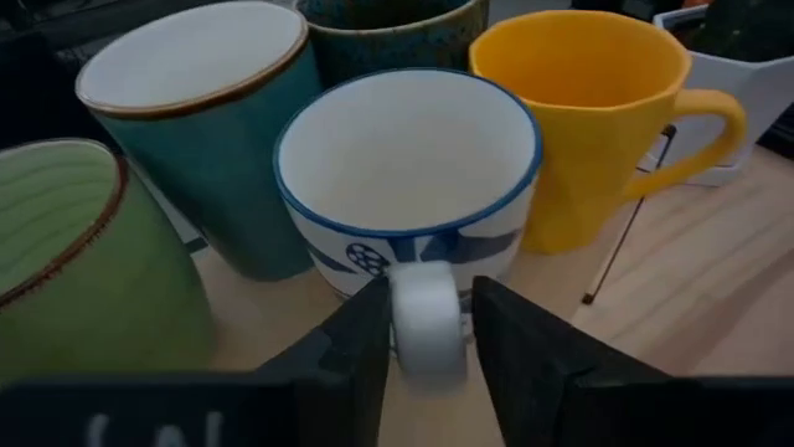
<question>With pixel x growing to the right, is the gripper's x-coordinate larger or smaller than the blue mug at [194, 88]'s in the camera image?</question>
<answer>larger</answer>
<question>In the picture, is moving to the blue mug at [194, 88] from the centre a move towards or away from the right edge?</question>
<answer>away from</answer>
<question>If this photo were mirrored horizontally, which would appear on the right, the white handle at [426, 304] or the orange mug at [593, 67]?</question>
<answer>the white handle</answer>
<question>If the image is rotated 180 degrees, which side of the green mug at [106, 308] does the orange mug at [593, 67] end up on: left or right?</question>
<answer>left</answer>
<question>Would the lens need a shorter focus distance for the white handle at [426, 304] than for the orange mug at [593, 67]?</question>
<answer>yes</answer>
<question>To tow the green mug at [106, 308] farther from the white handle at [426, 304], which way should the robot drag it, left or right?</question>
<answer>left</answer>
